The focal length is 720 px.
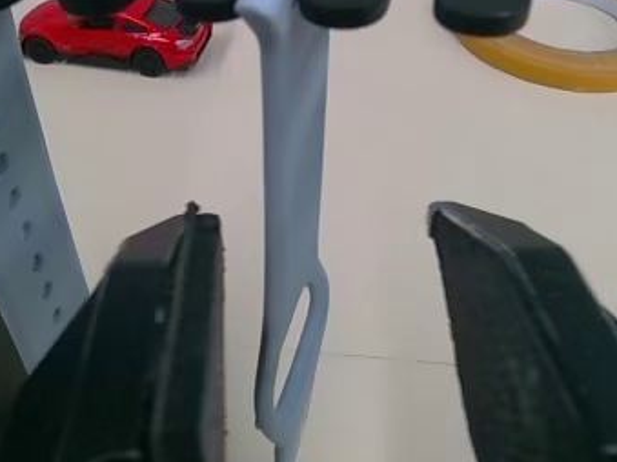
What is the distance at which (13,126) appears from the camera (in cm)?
9.0

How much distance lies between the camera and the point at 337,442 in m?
0.216

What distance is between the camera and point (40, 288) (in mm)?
104

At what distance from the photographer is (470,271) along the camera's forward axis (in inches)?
3.49

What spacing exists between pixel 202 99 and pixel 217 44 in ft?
0.162

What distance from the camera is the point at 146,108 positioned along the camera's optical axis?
1.077 ft

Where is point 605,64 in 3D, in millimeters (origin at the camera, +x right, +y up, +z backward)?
(140, 79, -346)

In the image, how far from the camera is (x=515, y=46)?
0.353m

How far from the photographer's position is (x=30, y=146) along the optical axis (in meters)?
0.095

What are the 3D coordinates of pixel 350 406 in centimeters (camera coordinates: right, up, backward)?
(1.2, -5.2, -22.4)

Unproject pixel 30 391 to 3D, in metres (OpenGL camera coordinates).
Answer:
(-0.024, -0.014, -0.063)

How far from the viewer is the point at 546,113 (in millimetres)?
333

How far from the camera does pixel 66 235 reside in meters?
0.109

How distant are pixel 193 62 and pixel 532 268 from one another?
11.73 inches
